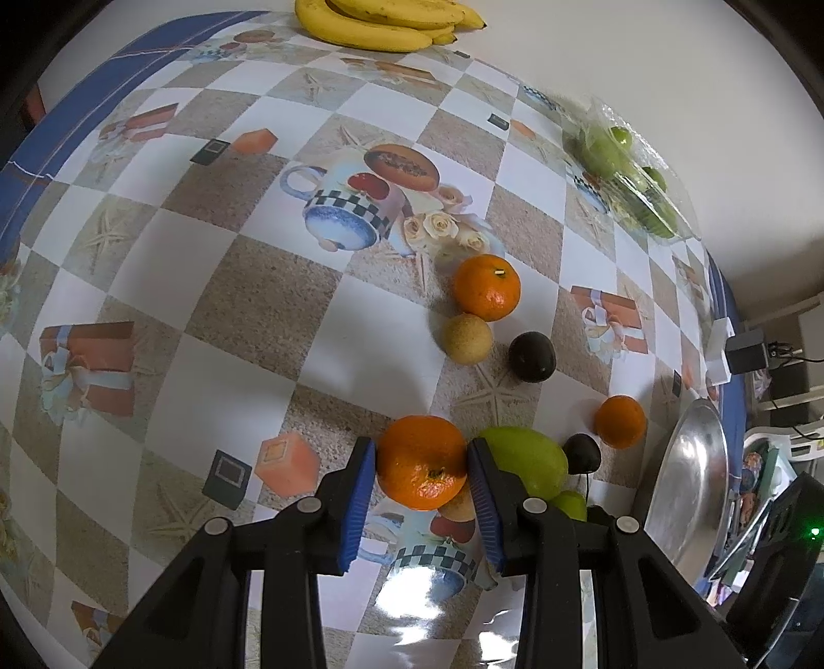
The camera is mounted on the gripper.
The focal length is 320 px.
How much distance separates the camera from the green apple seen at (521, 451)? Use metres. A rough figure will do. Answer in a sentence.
The camera is separated from the green apple seen at (521, 451) by 0.14 m.

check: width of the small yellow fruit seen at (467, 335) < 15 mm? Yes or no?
No.

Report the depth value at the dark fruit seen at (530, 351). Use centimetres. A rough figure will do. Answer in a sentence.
From where the picture was taken, the dark fruit seen at (530, 351) is about 16 cm away.

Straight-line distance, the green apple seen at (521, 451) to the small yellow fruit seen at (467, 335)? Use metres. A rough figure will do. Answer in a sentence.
The 3D distance between the green apple seen at (521, 451) and the small yellow fruit seen at (467, 335) comes to 0.06 m.

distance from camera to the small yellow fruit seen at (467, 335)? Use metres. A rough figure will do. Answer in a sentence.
From the viewpoint of this photo, the small yellow fruit seen at (467, 335) is 0.15 m away.

